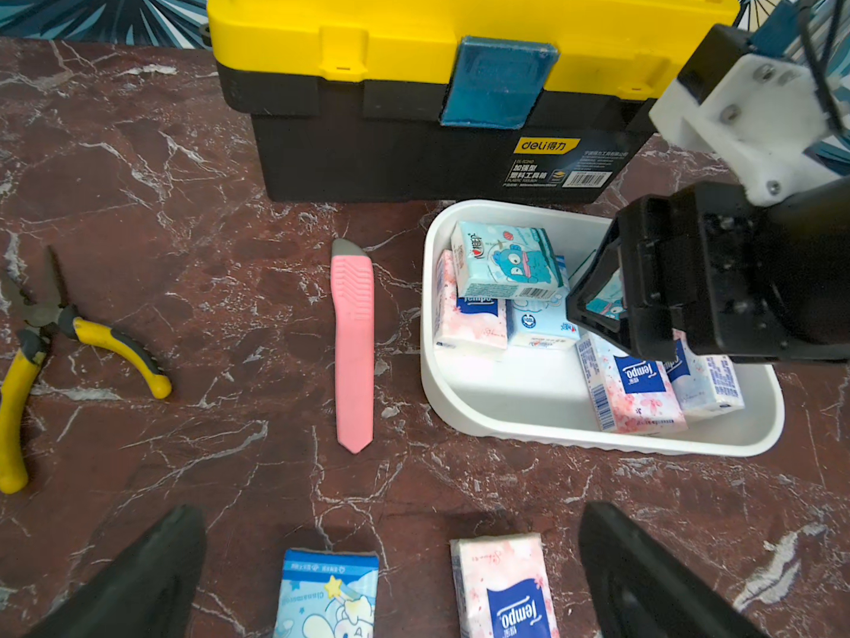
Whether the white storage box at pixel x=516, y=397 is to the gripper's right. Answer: Yes
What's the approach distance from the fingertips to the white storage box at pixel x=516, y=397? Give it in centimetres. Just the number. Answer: 17.4
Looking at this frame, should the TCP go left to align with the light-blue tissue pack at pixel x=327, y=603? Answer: Yes
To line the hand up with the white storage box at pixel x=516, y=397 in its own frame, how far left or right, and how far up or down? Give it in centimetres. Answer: 9.6 right, then 11.4 down
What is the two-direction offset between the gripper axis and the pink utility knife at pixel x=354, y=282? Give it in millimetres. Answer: 29 left, then 47 down
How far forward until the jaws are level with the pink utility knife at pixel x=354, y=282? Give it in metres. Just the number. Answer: 0.224
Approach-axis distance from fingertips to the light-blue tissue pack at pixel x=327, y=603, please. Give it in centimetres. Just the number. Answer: 5.5
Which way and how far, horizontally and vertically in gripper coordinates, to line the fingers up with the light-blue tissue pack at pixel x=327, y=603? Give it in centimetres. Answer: 3.3 left, then 14.1 down
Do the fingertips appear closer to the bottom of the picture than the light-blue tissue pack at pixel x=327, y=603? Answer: No
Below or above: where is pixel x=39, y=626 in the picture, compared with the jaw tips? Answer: Below
